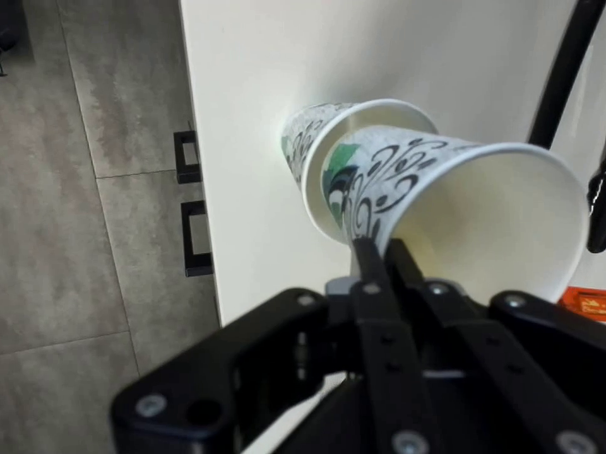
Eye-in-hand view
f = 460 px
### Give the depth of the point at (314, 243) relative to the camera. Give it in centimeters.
Roughly 39.6 centimeters from the viewpoint.

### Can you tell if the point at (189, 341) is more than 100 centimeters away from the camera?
yep

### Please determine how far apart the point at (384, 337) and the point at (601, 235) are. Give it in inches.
About 17.3 inches apart.

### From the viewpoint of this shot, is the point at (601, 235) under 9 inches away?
nope

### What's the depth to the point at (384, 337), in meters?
0.099 meters, roughly.

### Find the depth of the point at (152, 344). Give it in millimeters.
Around 1364 millimeters.

